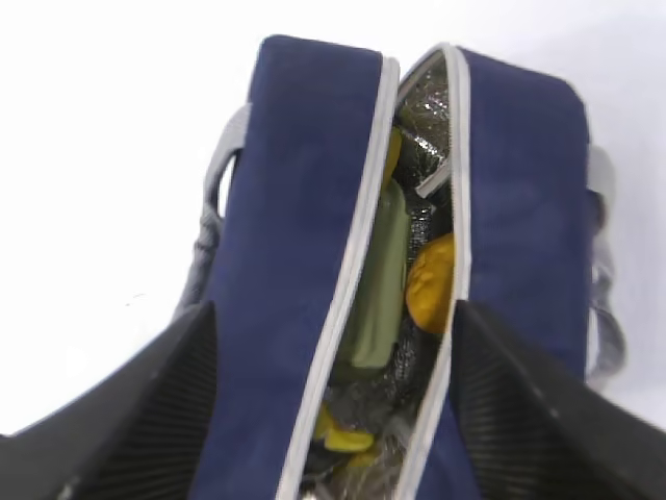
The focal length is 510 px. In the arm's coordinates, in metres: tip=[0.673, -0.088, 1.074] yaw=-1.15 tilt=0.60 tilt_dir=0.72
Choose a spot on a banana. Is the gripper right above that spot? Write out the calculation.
Banana: pixel (349, 439)
Where the gripper would land: (391, 315)
Gap right in the image ≈ -0.023 m
Gap up in the image ≈ -0.066 m
Image right, in the arm's axes = (cos(yaw), sin(yaw)) = (cos(-1.15), sin(-1.15)) = (0.408, -0.913)
Image up, in the arm's axes = (-sin(yaw), cos(yaw)) = (0.913, 0.408)
Move = gap right × image right + gap up × image up = -0.023 × (0.408, -0.913) + (-0.066) × (0.913, 0.408) = (-0.070, -0.006) m
Target = tip + move = (0.673, -0.088) + (-0.070, -0.006) = (0.603, -0.094) m
Distance to move = √((-0.070)² + (-0.006)²) = 0.070 m
Lined up (within 0.02 m)? 0.070 ≥ 0.02, so no
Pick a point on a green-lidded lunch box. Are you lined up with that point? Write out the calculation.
Green-lidded lunch box: pixel (380, 282)
Where the gripper would land: (391, 315)
Gap right in the image ≈ -0.007 m
Gap up in the image ≈ 0.021 m
Image right, in the arm's axes = (cos(yaw), sin(yaw)) = (cos(-1.15), sin(-1.15)) = (0.408, -0.913)
Image up, in the arm's axes = (-sin(yaw), cos(yaw)) = (0.913, 0.408)
Move = gap right × image right + gap up × image up = -0.007 × (0.408, -0.913) + 0.021 × (0.913, 0.408) = (0.016, 0.015) m
Target = tip + move = (0.673, -0.088) + (0.016, 0.015) = (0.689, -0.073) m
Distance to move = √(0.016² + 0.015²) = 0.022 m
Lined up (within 0.02 m)? 0.022 ≥ 0.02, so no
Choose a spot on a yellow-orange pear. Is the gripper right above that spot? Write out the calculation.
Yellow-orange pear: pixel (432, 284)
Where the gripper would land: (391, 315)
Gap right in the image ≈ 0.026 m
Gap up in the image ≈ 0.019 m
Image right, in the arm's axes = (cos(yaw), sin(yaw)) = (cos(-1.15), sin(-1.15)) = (0.408, -0.913)
Image up, in the arm's axes = (-sin(yaw), cos(yaw)) = (0.913, 0.408)
Move = gap right × image right + gap up × image up = 0.026 × (0.408, -0.913) + 0.019 × (0.913, 0.408) = (0.028, -0.016) m
Target = tip + move = (0.673, -0.088) + (0.028, -0.016) = (0.701, -0.104) m
Distance to move = √(0.028² + (-0.016)²) = 0.032 m
Lined up (within 0.02 m)? 0.032 ≥ 0.02, so no
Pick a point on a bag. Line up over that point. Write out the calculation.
Bag: pixel (297, 208)
Where the gripper would land: (391, 315)
Gap right in the image ≈ -0.027 m
Gap up in the image ≈ 0.045 m
Image right, in the arm's axes = (cos(yaw), sin(yaw)) = (cos(-1.15), sin(-1.15)) = (0.408, -0.913)
Image up, in the arm's axes = (-sin(yaw), cos(yaw)) = (0.913, 0.408)
Move = gap right × image right + gap up × image up = -0.027 × (0.408, -0.913) + 0.045 × (0.913, 0.408) = (0.030, 0.043) m
Target = tip + move = (0.673, -0.088) + (0.030, 0.043) = (0.703, -0.045) m
Distance to move = √(0.030² + 0.043²) = 0.052 m
Lined up already (within 0.02 m)? 0.052 ≥ 0.02, so no
